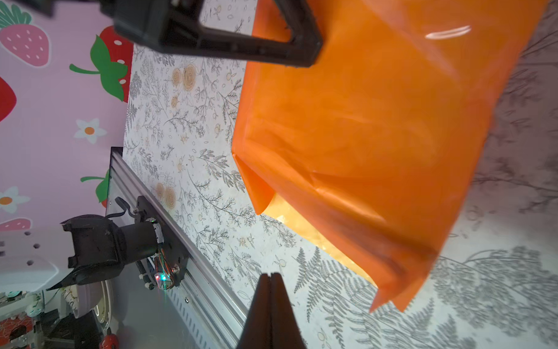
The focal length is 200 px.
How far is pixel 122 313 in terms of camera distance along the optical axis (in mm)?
545

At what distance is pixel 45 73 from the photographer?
398 mm

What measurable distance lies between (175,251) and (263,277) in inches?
12.88

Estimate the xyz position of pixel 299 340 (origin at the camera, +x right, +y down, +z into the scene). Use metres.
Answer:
(0.006, 0.045, 0.061)

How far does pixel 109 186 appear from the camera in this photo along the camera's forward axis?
573 millimetres

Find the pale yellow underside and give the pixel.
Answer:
[298, 218]

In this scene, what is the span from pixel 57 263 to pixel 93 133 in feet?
1.277

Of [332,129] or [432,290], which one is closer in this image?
[332,129]

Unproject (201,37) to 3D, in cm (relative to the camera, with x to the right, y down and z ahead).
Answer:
(-3.1, -5.1, 7.9)

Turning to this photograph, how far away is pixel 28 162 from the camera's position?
17.01 inches

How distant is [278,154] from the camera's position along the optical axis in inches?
5.02

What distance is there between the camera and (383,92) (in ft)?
0.327

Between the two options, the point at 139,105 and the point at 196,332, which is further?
the point at 139,105

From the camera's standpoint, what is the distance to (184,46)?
78mm

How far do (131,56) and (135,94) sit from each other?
0.132 meters

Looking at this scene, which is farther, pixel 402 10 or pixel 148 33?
pixel 402 10

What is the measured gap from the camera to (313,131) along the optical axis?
4.66 inches

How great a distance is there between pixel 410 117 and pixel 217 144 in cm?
24.5
